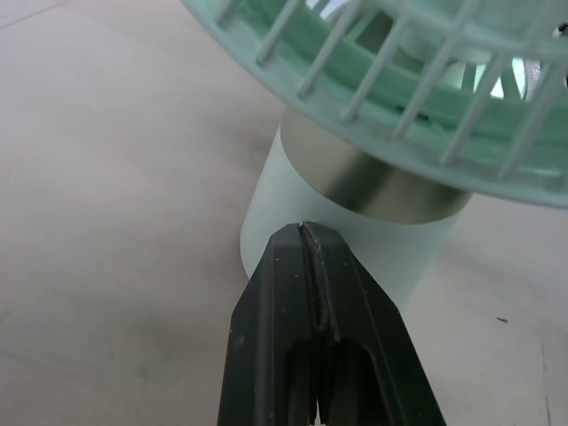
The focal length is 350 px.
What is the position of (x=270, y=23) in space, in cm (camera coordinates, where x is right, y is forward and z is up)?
(-0.3, 6.7, 3.6)

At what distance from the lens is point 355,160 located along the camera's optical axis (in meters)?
0.09

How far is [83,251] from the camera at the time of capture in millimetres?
135

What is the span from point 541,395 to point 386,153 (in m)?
0.13

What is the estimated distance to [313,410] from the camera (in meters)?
0.06

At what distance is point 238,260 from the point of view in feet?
0.48

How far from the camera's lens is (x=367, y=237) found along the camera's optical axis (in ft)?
0.33

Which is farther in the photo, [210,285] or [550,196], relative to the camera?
[210,285]

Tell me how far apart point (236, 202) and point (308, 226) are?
2.85 inches

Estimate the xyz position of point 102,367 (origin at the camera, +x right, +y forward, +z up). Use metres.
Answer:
(-0.058, 0.111, -0.050)

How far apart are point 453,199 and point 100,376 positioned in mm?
120

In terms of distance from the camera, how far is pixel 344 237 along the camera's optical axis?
102 mm

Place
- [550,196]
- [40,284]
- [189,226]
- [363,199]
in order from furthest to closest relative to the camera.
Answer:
[189,226] → [40,284] → [363,199] → [550,196]

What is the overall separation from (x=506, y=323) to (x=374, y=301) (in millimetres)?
121

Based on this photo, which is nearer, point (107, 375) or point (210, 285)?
point (107, 375)

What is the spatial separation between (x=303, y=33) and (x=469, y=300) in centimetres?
13.8

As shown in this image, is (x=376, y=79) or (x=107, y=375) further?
(x=107, y=375)

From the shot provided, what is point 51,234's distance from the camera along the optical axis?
5.37 inches

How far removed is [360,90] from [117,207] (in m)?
0.12

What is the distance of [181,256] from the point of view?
142mm

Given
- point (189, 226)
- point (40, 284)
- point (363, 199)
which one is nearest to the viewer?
point (363, 199)

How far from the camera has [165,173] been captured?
0.17 m

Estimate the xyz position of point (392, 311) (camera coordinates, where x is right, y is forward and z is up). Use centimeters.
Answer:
(2.0, 6.5, -1.8)
